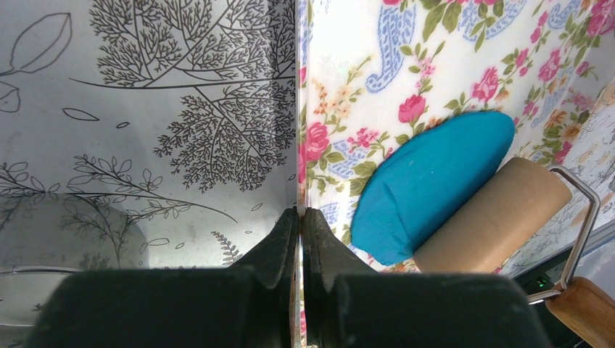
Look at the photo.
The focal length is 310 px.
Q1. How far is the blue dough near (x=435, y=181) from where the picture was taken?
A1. 181 millimeters

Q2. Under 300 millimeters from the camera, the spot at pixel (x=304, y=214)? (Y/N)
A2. Y

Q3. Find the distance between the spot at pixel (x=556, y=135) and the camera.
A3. 217 millimeters

